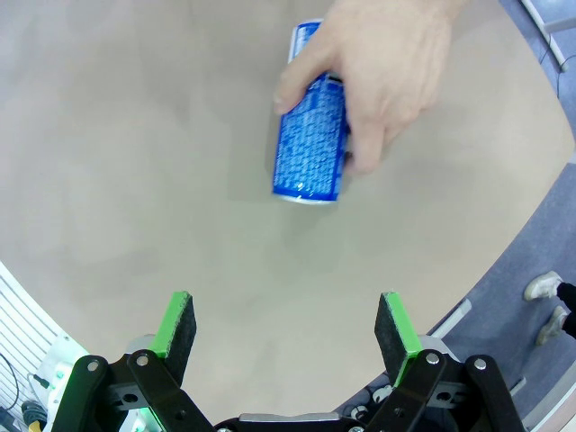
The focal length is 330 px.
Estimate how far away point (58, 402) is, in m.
0.348
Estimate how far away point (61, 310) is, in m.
0.281
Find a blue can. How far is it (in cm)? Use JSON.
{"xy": [310, 153], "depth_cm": 22.2}
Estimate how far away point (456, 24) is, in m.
0.260
